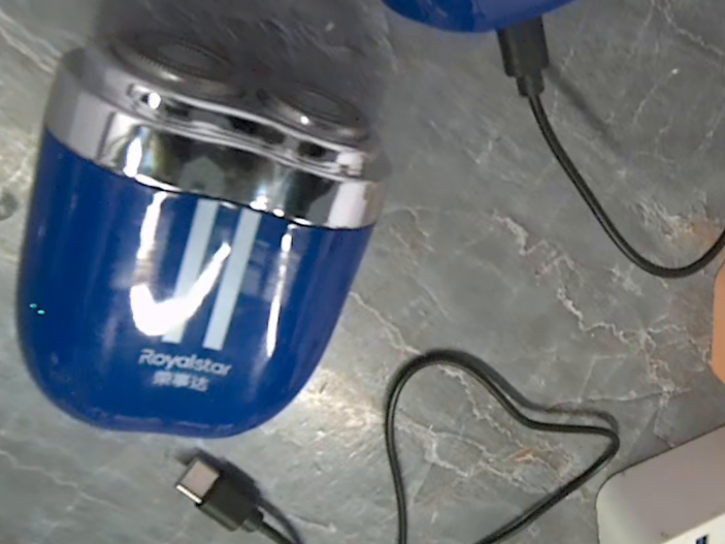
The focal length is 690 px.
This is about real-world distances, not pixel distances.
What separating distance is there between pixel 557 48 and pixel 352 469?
0.400 ft

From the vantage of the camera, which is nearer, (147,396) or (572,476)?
(147,396)

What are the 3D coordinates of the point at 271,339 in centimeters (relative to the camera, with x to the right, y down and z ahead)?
(-1.5, 1.2, 14.4)

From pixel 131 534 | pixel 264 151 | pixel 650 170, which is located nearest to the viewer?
pixel 264 151

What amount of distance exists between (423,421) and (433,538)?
4.6cm

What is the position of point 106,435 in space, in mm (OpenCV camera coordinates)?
(-56, 36, 187)

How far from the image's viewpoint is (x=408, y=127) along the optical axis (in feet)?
0.531

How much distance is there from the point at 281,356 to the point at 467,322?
60mm

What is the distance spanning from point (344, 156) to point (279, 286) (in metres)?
0.026

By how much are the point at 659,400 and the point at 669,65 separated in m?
0.108

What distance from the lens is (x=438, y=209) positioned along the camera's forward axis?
0.565ft

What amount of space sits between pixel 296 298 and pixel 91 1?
0.061m

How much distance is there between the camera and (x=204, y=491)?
19.5 centimetres

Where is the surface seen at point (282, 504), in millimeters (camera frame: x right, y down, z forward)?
(-19, 60, 207)

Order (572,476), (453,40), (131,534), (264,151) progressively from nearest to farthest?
(264,151)
(453,40)
(131,534)
(572,476)

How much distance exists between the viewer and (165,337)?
140mm

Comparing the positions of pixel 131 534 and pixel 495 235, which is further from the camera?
pixel 131 534

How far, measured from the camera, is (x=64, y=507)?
19.4 cm

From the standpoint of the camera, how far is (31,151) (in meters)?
0.154

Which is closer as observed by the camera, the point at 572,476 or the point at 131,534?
the point at 131,534

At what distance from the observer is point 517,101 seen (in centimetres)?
16.3

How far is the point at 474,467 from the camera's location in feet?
0.704

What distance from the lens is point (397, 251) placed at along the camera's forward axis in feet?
0.577
